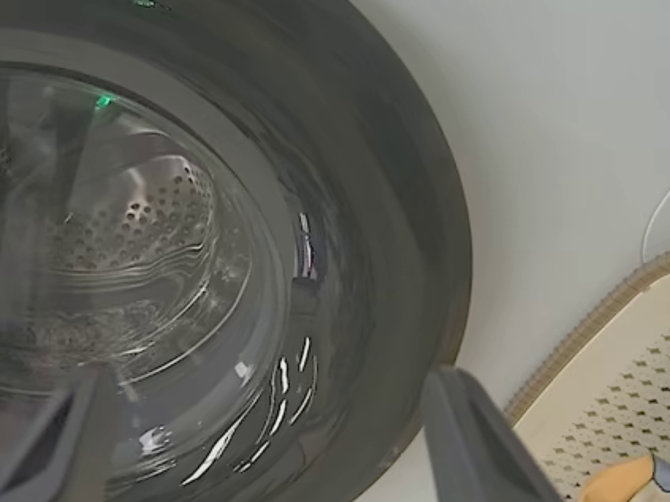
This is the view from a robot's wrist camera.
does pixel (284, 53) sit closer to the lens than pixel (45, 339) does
Yes
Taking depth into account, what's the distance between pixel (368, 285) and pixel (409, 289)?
Roughly 2.2 centimetres
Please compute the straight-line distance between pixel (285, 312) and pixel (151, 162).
Roughly 11.7 centimetres
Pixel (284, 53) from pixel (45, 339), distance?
Roughly 26.7 centimetres
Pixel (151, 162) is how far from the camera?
Roughly 43.9 centimetres
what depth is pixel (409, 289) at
Roughly 42.5 centimetres
